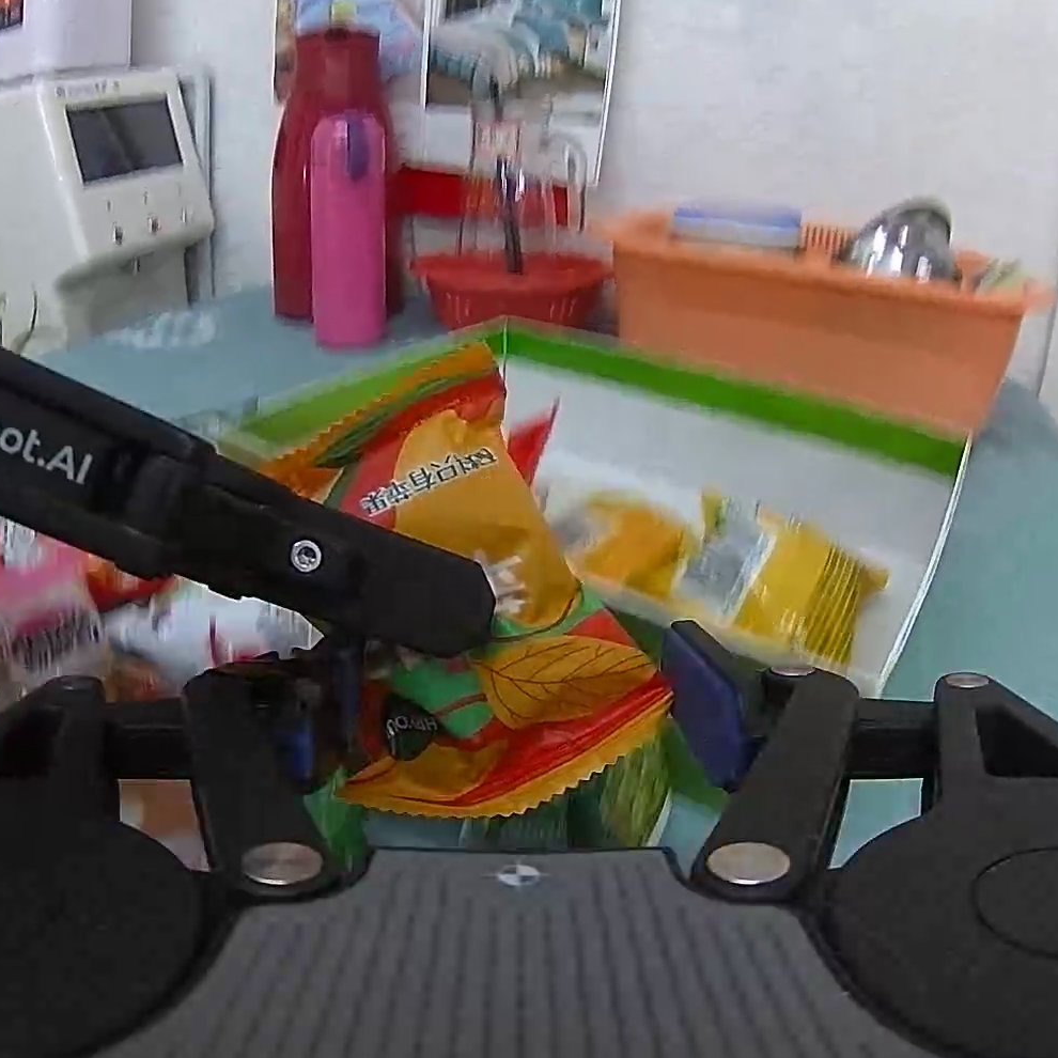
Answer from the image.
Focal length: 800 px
[request] To move the orange tub at x=904, y=348 to the centre of the picture, should it be slid left or right?
[1] right
[2] left
[reply] 2
[request] Was the camera aimed too far right to have the orange tub at x=904, y=348 centred?
[1] no
[2] yes
[reply] 1
[request] Suppose the left side of the image were blacked out. Would the pink bottle at x=346, y=155 be hidden?
[1] no
[2] yes
[reply] 2
[request] Which half of the picture (right or left) would you mask so that the pink bottle at x=346, y=155 disappears?
[1] right
[2] left
[reply] 2
